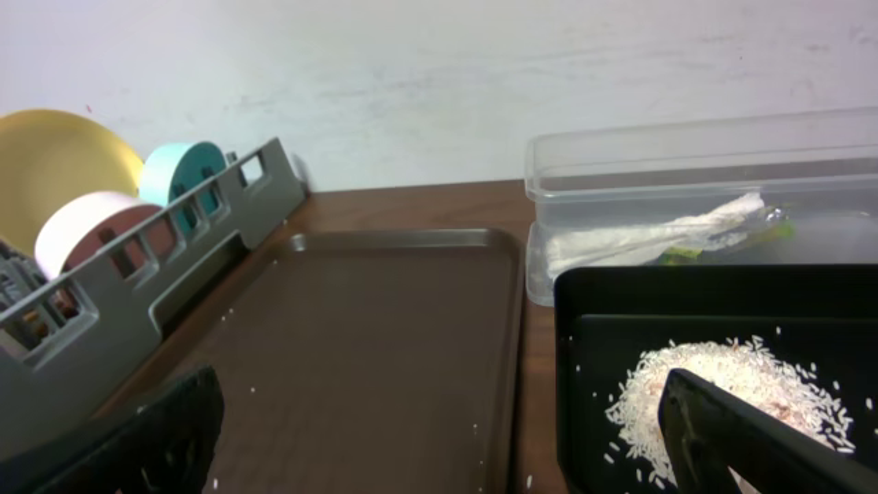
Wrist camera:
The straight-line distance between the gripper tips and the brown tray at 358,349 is two hundred eighty millimetres.
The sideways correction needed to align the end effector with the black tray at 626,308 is one hundred forty-seven millimetres to the right.
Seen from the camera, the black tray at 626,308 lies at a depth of three hundred forty-six millimetres.
